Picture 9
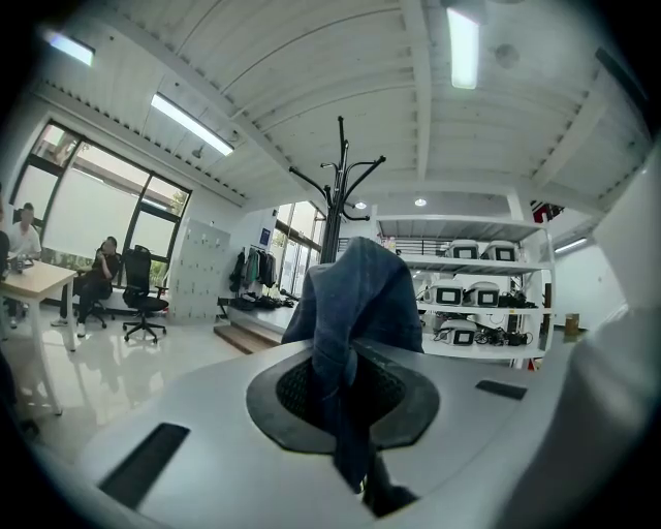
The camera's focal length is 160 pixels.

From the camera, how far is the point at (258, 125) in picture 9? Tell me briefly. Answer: Depth: 1.46 m.
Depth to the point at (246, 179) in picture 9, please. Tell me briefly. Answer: Roughly 2.64 m from the viewpoint.
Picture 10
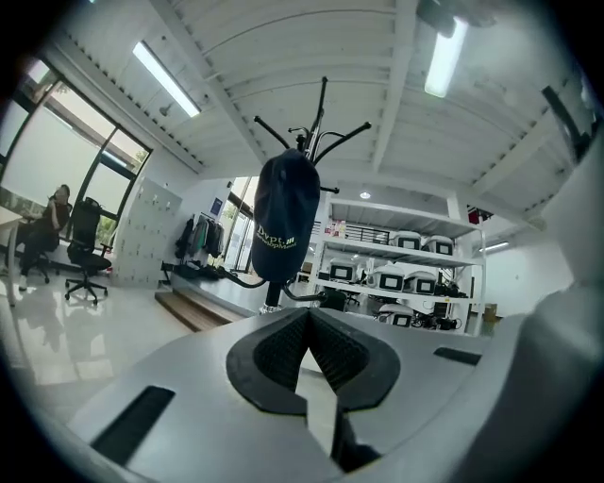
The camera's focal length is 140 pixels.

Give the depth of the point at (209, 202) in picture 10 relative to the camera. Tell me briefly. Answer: Around 3.42 m.
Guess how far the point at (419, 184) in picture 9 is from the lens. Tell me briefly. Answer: That's 1.89 m.
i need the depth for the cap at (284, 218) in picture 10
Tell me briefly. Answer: The camera is 0.24 m from the cap at (284, 218) in picture 10.
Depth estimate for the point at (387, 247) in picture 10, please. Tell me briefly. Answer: The camera is 1.21 m from the point at (387, 247) in picture 10.
